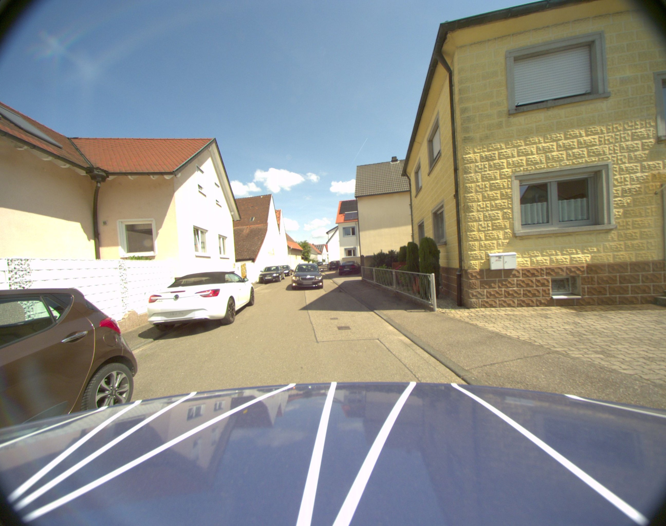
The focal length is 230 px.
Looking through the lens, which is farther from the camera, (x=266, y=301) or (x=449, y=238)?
(x=266, y=301)

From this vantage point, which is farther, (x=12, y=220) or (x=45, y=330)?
(x=12, y=220)

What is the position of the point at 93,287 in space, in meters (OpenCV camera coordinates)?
(-5.74, 0.51, 5.57)

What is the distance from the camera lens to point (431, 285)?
233 inches

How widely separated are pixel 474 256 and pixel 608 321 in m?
2.68

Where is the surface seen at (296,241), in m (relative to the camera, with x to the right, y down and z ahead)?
(-9.12, -5.74, 56.70)

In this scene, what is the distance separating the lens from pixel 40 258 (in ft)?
22.4

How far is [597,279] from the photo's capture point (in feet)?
17.0

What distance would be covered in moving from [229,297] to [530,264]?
7.65 meters

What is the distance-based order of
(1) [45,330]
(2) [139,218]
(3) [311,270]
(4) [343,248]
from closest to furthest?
(1) [45,330] → (2) [139,218] → (3) [311,270] → (4) [343,248]

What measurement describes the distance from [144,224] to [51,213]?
225 centimetres

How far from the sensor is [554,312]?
5349 millimetres

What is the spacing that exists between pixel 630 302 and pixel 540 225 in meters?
2.35

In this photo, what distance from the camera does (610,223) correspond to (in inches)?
201

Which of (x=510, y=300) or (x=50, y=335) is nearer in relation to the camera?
(x=50, y=335)

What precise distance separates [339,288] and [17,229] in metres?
12.3

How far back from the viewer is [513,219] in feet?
17.9

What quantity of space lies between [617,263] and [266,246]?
24248mm

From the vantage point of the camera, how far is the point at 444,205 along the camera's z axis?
750cm

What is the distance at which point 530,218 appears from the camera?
18.7 ft

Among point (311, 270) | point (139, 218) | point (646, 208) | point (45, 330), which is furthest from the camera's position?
point (311, 270)

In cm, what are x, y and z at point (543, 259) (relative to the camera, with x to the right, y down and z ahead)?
(481, -15, 538)

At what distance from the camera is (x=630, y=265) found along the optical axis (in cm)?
506
